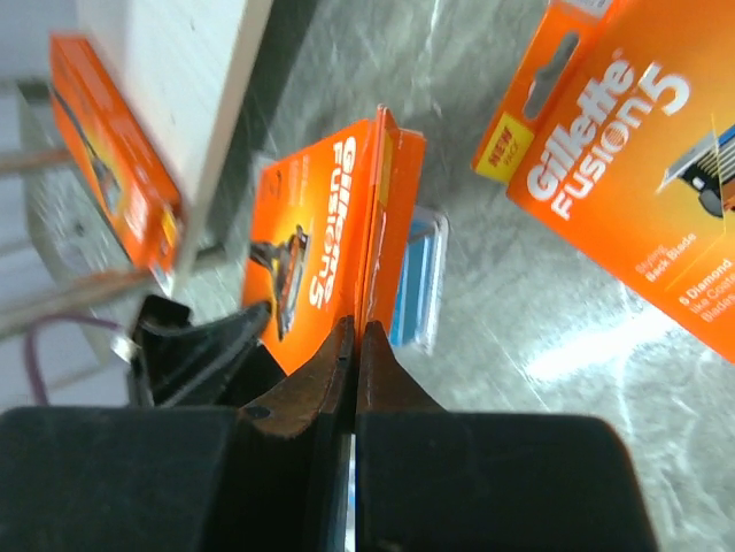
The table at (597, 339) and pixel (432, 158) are 13.1 cm apart.
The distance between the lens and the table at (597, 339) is 22.6 cm.
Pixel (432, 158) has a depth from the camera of 25.7 cm.
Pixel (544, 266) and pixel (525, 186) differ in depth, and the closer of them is pixel (525, 186).
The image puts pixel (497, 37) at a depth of 21.0 cm.
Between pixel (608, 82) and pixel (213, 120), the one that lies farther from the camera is pixel (213, 120).
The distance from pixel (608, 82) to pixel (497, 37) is 6.6 cm.
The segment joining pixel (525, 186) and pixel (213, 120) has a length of 19.7 cm.
